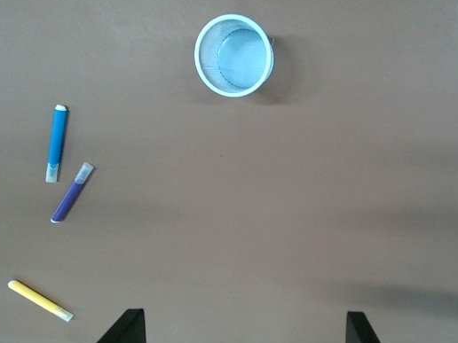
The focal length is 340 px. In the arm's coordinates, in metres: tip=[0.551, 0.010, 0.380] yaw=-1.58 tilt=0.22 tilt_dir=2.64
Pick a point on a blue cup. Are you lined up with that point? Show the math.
Blue cup: at (235, 55)
Where the gripper would land: (288, 156)
Error right in the image: about -0.075 m
Error up in the image: about 0.145 m
Image right, in the arm's axes = (cos(yaw), sin(yaw)) = (cos(-1.58), sin(-1.58)) = (-0.009, -1.000)
Image up, in the arm's axes = (-sin(yaw), cos(yaw)) = (1.000, -0.009)
Move = error right * image right + error up * image up = -0.075 * (-0.009, -1.000) + 0.145 * (1.000, -0.009) = (0.146, 0.074) m
Goal = tip + move = (0.551, 0.010) + (0.146, 0.074) = (0.697, 0.084) m
Distance to move = sqrt(0.146^2 + 0.074^2) = 0.164 m
Lined up (within 0.02 m)? 0.164 >= 0.02, so no
